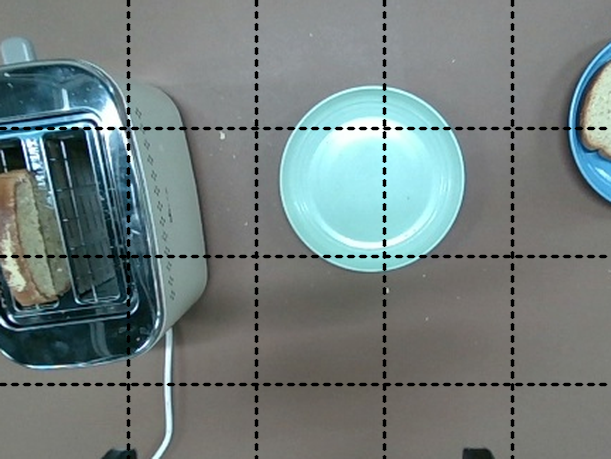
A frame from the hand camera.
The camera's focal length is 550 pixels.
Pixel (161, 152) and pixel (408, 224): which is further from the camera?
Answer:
pixel (408, 224)
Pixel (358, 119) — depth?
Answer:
around 59.8 centimetres
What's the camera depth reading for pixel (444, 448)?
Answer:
around 65.4 centimetres
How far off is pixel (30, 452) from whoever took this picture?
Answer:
around 68.6 centimetres
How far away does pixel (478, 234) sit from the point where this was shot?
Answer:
around 61.6 centimetres
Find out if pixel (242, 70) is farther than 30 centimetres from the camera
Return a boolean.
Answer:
true
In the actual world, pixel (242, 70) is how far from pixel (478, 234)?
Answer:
around 32.0 centimetres
